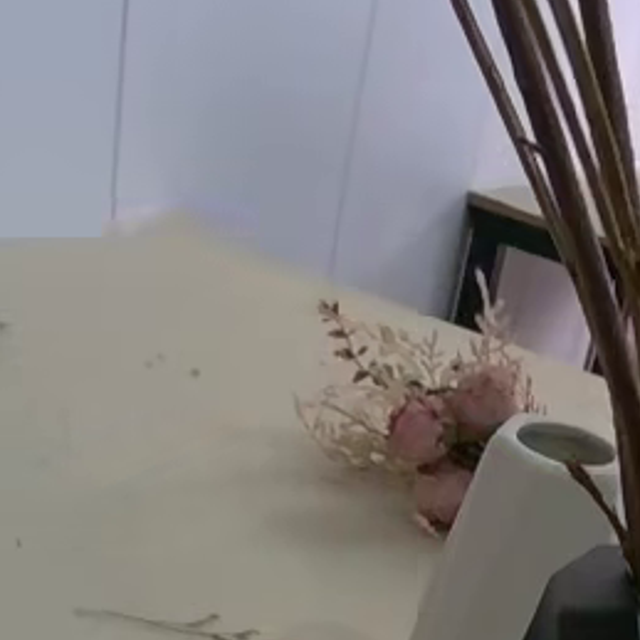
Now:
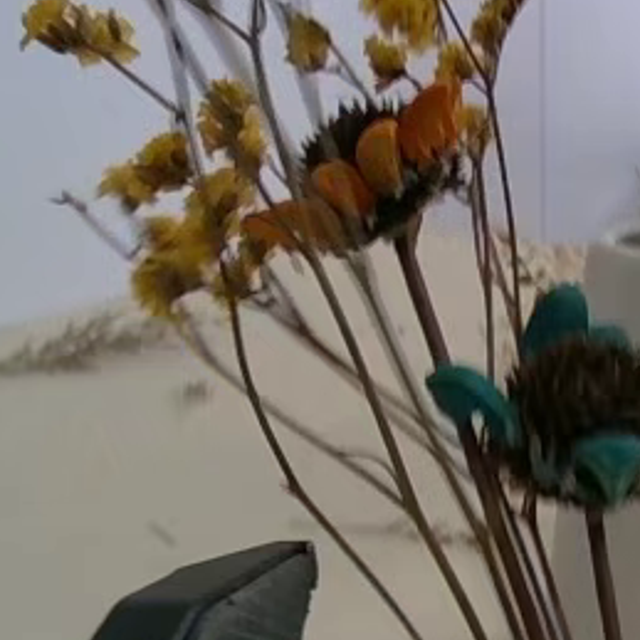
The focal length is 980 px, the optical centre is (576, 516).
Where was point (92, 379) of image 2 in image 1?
out of view
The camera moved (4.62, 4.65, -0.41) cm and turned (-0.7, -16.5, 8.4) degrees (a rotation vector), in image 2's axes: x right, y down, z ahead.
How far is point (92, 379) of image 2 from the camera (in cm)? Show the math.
Match in image 1: out of view, so can't triangulate
Depth ≈ 56.3 cm
